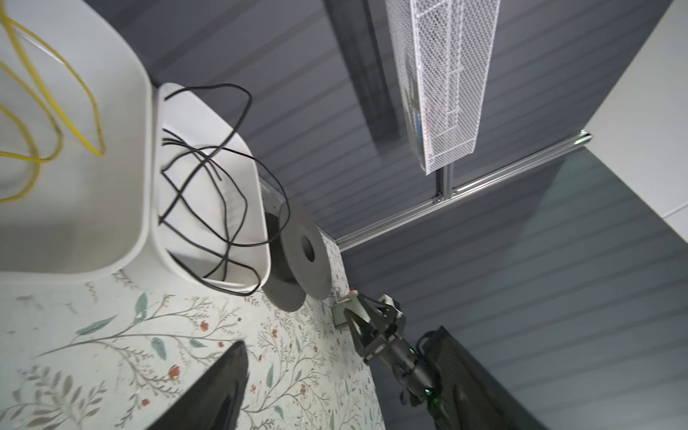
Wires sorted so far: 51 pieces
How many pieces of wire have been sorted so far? 51 pieces
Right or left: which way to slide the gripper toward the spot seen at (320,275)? To center on the spot seen at (320,275), the arm must translate left.
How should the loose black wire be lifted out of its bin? Grip it gently and lift it slowly so the loops don't snag on the bin or tangle further.
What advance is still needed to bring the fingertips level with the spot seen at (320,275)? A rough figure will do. Looking down the gripper's axis, the fingertips are behind the spot seen at (320,275) by 33 cm.
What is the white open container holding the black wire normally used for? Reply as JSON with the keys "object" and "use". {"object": "white open container", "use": "storing and sorting small items"}
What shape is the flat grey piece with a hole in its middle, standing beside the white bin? A round disc
